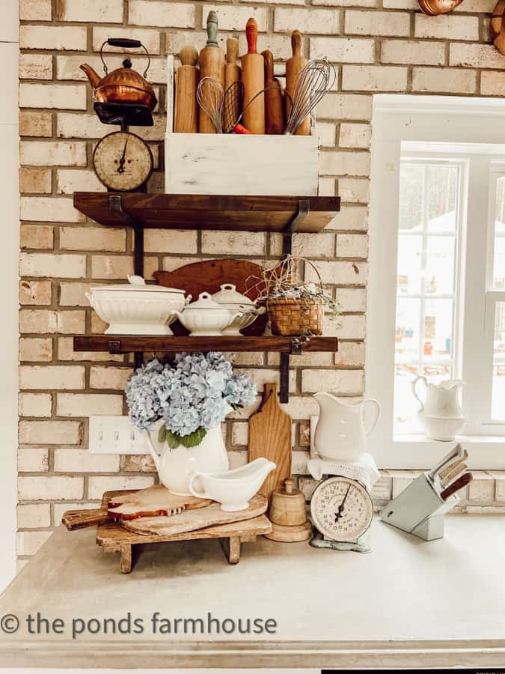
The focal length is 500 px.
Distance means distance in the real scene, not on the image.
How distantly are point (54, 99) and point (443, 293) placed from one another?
4.65ft

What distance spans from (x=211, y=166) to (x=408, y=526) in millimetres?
1131

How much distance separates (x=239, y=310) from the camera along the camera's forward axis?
132 cm

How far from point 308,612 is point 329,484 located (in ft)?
1.23

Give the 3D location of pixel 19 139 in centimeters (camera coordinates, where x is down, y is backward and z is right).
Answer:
(-60, -152, -71)

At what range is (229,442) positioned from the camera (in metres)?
1.56

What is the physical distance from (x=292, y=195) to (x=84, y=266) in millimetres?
678

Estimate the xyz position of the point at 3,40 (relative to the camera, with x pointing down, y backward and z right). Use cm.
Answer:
(-90, -151, -75)

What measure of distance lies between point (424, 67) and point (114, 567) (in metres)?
1.69

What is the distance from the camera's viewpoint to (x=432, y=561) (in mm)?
1266

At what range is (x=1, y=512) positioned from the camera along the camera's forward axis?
1.55 meters

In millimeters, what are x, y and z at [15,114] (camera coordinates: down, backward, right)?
(-680, -1528, -727)

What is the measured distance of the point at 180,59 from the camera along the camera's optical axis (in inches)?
54.8

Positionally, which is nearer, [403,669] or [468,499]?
[403,669]

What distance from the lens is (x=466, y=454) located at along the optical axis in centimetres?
137

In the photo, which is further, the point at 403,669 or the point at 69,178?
the point at 69,178

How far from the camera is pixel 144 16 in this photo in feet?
4.92

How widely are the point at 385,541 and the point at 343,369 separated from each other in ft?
1.67

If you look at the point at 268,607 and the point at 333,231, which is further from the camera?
the point at 333,231

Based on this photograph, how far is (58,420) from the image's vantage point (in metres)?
1.53

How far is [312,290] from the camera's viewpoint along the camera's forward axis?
4.26 feet
